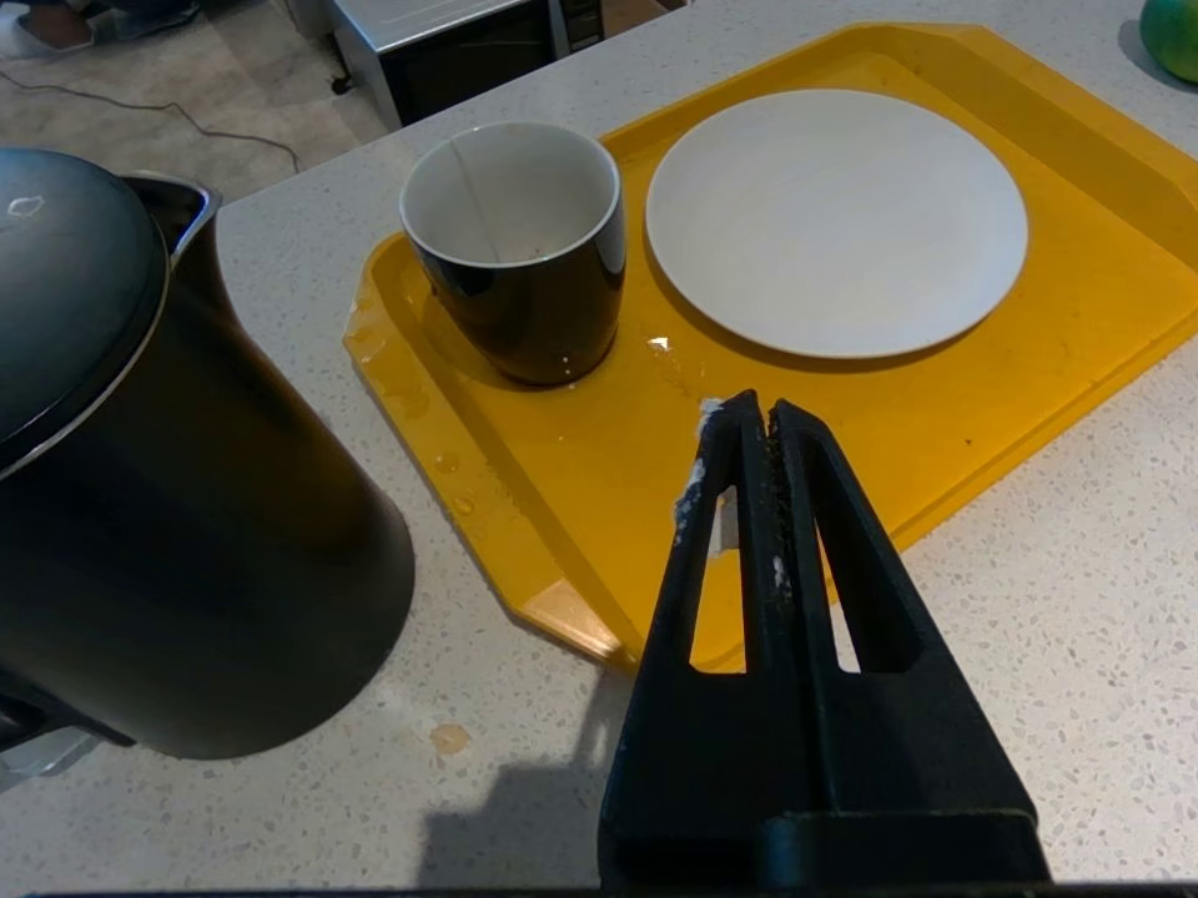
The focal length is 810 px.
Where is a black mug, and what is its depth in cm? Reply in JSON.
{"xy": [514, 188], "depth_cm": 37.3}
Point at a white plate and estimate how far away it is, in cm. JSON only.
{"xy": [835, 216], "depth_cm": 45.2}
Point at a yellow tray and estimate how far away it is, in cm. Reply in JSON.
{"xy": [553, 465], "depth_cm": 37.8}
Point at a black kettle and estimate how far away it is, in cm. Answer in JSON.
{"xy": [154, 544], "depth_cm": 21.6}
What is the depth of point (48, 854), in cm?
29.6
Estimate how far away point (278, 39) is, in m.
2.085
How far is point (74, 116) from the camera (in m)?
1.873
